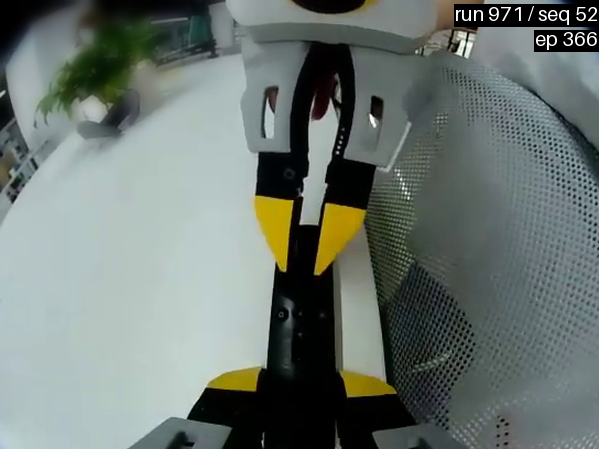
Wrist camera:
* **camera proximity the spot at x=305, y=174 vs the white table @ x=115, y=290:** The spot at x=305, y=174.
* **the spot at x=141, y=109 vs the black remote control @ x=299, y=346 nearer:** The black remote control @ x=299, y=346.
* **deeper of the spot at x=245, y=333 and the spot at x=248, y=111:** The spot at x=245, y=333.
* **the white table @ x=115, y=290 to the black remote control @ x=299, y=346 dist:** 16.1cm.
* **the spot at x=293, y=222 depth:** 12.0cm.
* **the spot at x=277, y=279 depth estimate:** 14.1cm.
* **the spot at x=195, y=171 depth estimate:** 24.3cm.
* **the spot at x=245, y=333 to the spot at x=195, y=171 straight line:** 19.2cm.
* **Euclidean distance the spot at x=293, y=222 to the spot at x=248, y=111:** 6.1cm.
